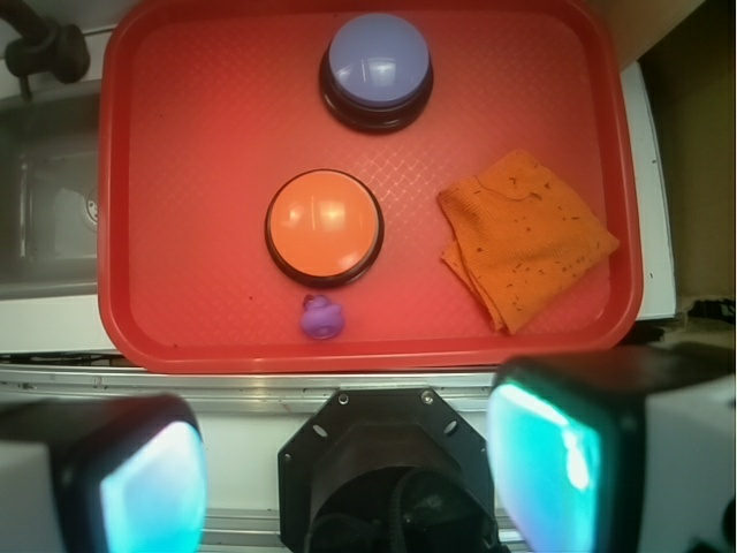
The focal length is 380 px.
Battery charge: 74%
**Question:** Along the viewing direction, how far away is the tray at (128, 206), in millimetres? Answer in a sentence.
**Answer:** I'd say 282 millimetres.

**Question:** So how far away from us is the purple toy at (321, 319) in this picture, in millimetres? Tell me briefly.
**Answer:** Estimated at 264 millimetres.

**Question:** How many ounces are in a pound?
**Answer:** There are 16 ounces in a pound.

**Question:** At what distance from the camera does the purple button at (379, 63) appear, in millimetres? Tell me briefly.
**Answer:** 261 millimetres, roughly.

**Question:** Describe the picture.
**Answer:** A red tray holds a lavender-blue button, an orange button, a small purple toy and a folded orange cloth, with a gripper's fingers at the bottom of the view.

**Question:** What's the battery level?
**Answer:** The battery is at 74%.

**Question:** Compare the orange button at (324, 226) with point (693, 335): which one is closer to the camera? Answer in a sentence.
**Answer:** The orange button at (324, 226) is nearer the lens.

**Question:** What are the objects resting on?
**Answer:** They are on a red plastic tray beside a small sink.

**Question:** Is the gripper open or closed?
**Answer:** The gripper is open, with its two fingers well apart.

